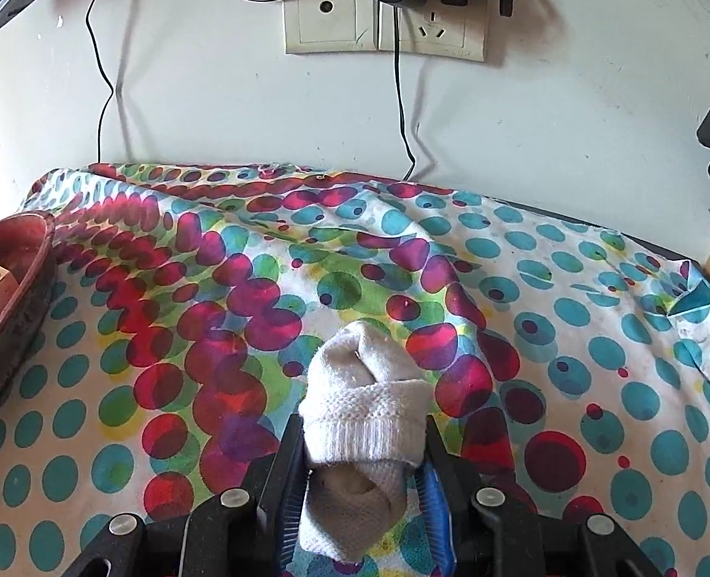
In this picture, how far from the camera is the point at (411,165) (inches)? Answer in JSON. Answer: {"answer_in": 12.8}
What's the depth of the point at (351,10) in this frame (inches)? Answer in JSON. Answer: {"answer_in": 9.7}
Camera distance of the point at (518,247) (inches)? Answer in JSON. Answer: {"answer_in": 9.7}
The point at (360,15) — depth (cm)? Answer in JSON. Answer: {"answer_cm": 24.7}
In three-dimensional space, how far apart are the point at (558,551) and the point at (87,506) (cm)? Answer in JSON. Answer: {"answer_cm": 17.2}
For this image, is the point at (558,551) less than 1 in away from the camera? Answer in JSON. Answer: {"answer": false}
